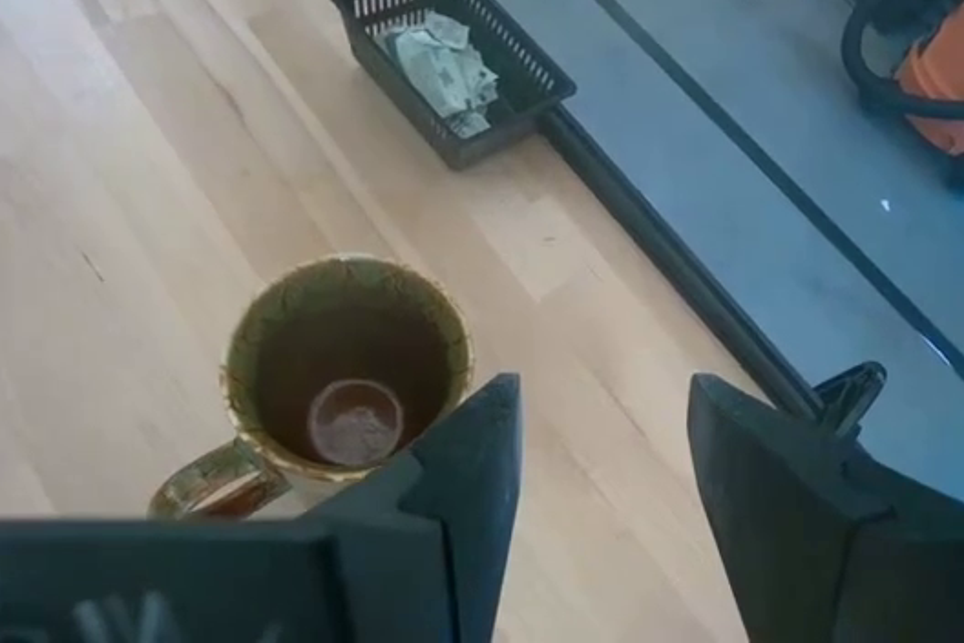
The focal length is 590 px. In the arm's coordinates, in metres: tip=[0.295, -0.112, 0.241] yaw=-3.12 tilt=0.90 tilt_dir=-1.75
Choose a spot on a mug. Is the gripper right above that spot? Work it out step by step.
Mug: pixel (347, 360)
Spot straight below the gripper: (441, 561)
Error right in the image ≈ -0.063 m
Error up in the image ≈ 0.094 m
Image right, in the arm's axes = (cos(yaw), sin(yaw)) = (cos(-3.12), sin(-3.12)) = (-1.000, -0.022)
Image up, in the arm's axes = (-sin(yaw), cos(yaw)) = (0.022, -1.000)
Move = error right × image right + error up × image up = -0.063 × (-1.000, -0.022) + 0.094 × (0.022, -1.000) = (0.065, -0.093) m
Goal = tip + move = (0.295, -0.112) + (0.065, -0.093) = (0.360, -0.205) m
Length of the move = √(0.065² + (-0.093)²) = 0.113 m
Lined up (within 0.02 m)? 0.113 ≥ 0.02, so no
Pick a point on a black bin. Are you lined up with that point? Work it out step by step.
Black bin: pixel (537, 88)
Spot straight below the gripper: (441, 561)
Error right in the image ≈ 0.040 m
Error up in the image ≈ 0.330 m
Image right, in the arm's axes = (cos(yaw), sin(yaw)) = (cos(-3.12), sin(-3.12)) = (-1.000, -0.022)
Image up, in the arm's axes = (-sin(yaw), cos(yaw)) = (0.022, -1.000)
Move = error right × image right + error up × image up = 0.040 × (-1.000, -0.022) + 0.330 × (0.022, -1.000) = (-0.033, -0.331) m
Goal = tip + move = (0.295, -0.112) + (-0.033, -0.331) = (0.262, -0.443) m
Length of the move = √((-0.033)² + (-0.331)²) = 0.333 m
Lined up (within 0.02 m)? 0.333 ≥ 0.02, so no
